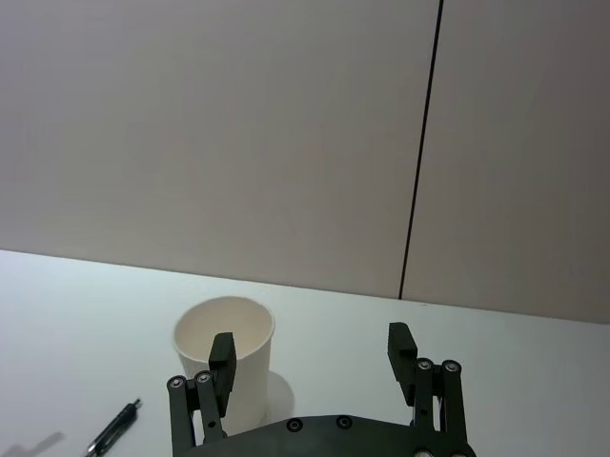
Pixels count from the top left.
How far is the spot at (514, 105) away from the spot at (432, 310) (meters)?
Best guess: 0.280 meters.
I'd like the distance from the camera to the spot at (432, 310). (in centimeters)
Its depth is about 52.2 centimeters.
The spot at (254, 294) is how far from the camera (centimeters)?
57.0 centimeters from the camera.
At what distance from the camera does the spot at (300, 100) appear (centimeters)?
Around 46.1 centimeters.
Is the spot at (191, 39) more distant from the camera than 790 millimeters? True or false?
False
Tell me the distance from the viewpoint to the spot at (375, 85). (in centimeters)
It's 43.3 centimeters away.
